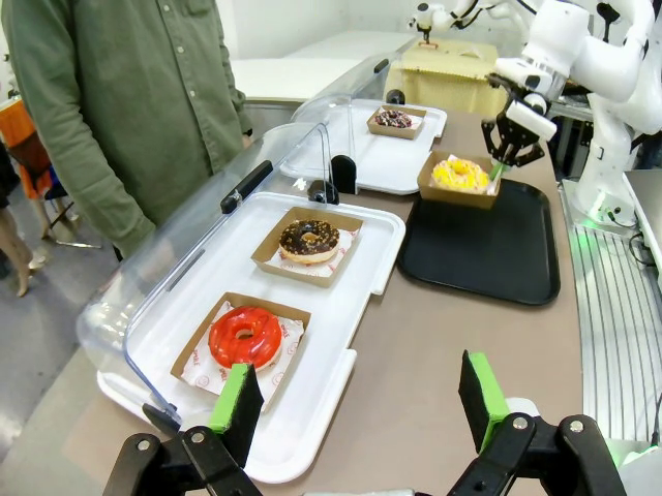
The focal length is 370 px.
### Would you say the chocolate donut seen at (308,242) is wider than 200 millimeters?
No

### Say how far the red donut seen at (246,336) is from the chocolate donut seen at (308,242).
Around 188 millimeters

